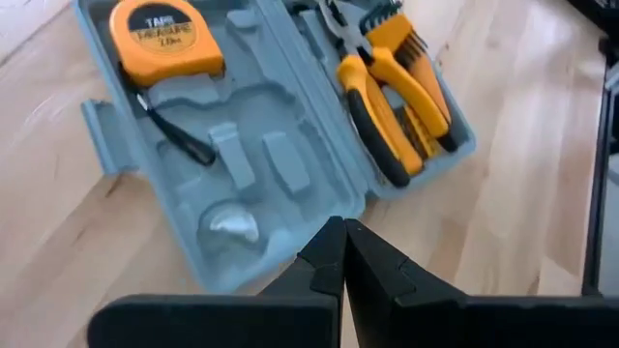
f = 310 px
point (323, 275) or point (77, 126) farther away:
Point (77, 126)
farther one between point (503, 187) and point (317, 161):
Point (503, 187)
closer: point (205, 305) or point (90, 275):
Point (205, 305)
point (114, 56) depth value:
20.8cm
